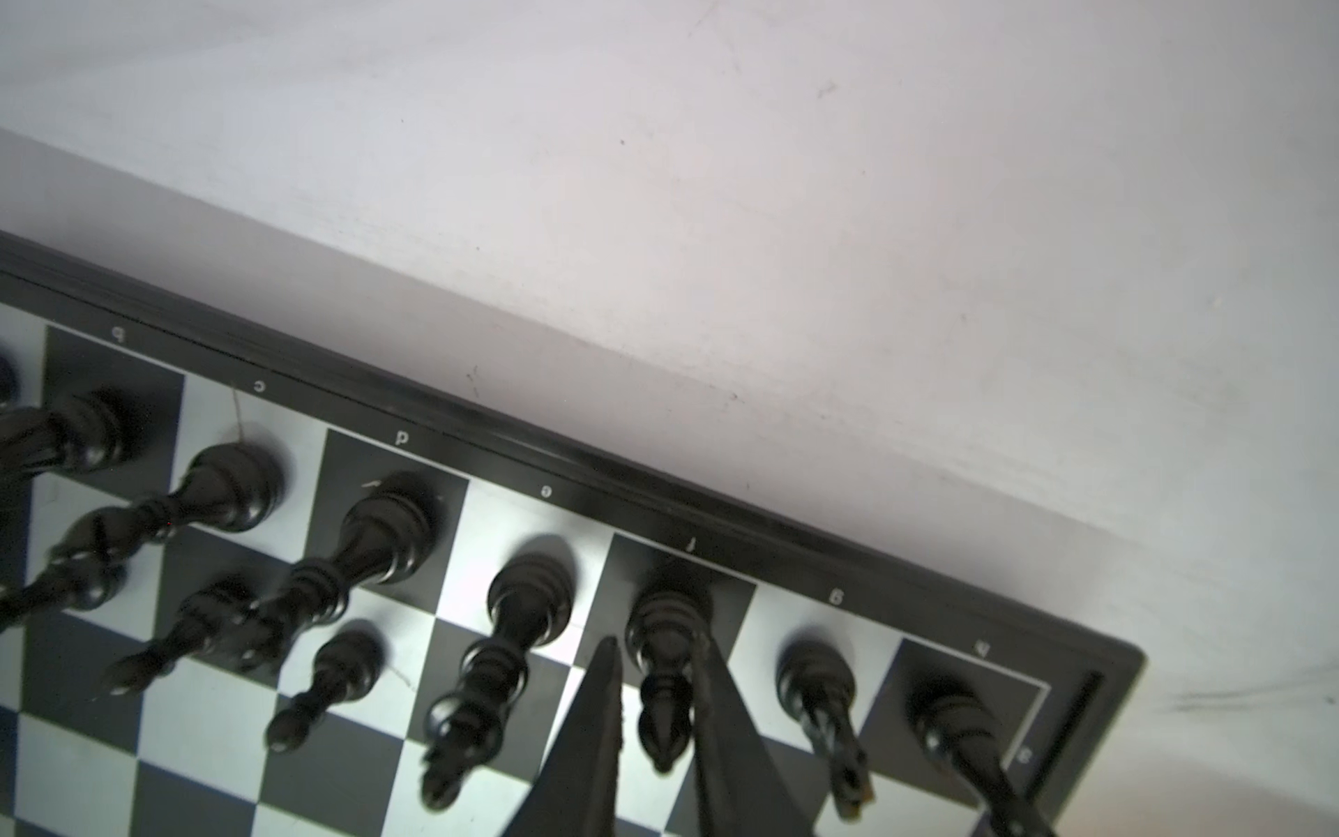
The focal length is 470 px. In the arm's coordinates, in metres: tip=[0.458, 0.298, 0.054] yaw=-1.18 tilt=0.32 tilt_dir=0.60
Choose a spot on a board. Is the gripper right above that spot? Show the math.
Board: at (155, 762)
Going straight down, the gripper lands at: (647, 663)
Error right in the image ≈ -0.139 m
Error up in the image ≈ -0.049 m
Image right, in the arm's axes = (cos(yaw), sin(yaw)) = (cos(-1.18), sin(-1.18)) = (0.381, -0.925)
Image up, in the arm's axes = (-sin(yaw), cos(yaw)) = (0.925, 0.381)
Move = error right * image right + error up * image up = -0.139 * (0.381, -0.925) + (-0.049) * (0.925, 0.381) = (-0.098, 0.110) m
Goal = tip + move = (0.458, 0.298) + (-0.098, 0.110) = (0.360, 0.408) m
Distance to move = sqrt((-0.098)^2 + 0.110^2) = 0.147 m
Lined up (within 0.02 m)? 0.147 >= 0.02, so no
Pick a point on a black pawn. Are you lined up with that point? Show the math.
Black pawn: at (351, 658)
Going straight down, the gripper lands at: (647, 663)
Error right in the image ≈ -0.072 m
Error up in the image ≈ -0.010 m
Image right, in the arm's axes = (cos(yaw), sin(yaw)) = (cos(-1.18), sin(-1.18)) = (0.381, -0.925)
Image up, in the arm's axes = (-sin(yaw), cos(yaw)) = (0.925, 0.381)
Move = error right * image right + error up * image up = -0.072 * (0.381, -0.925) + (-0.010) * (0.925, 0.381) = (-0.037, 0.063) m
Goal = tip + move = (0.458, 0.298) + (-0.037, 0.063) = (0.421, 0.361) m
Distance to move = sqrt((-0.037)^2 + 0.063^2) = 0.073 m
Lined up (within 0.02 m)? 0.073 >= 0.02, so no
